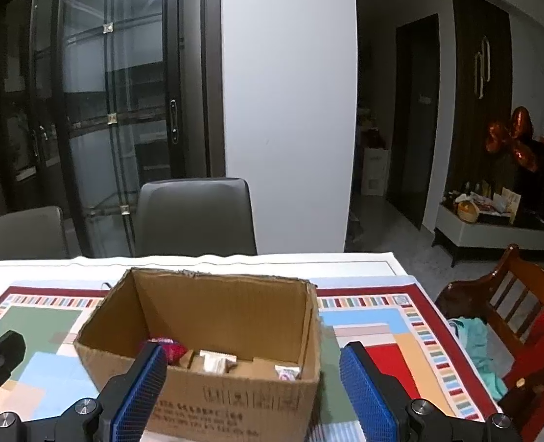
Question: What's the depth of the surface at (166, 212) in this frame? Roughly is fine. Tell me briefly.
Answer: The z-distance from the camera to the surface at (166, 212) is 92 cm.

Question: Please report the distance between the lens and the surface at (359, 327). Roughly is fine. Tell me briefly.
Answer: Along the camera's viewing axis, the surface at (359, 327) is 47 cm out.

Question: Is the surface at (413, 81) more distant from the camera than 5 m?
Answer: no

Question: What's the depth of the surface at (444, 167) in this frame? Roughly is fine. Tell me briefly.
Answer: In this image, the depth of the surface at (444, 167) is roughly 221 cm.

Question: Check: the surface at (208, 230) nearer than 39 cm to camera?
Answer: no

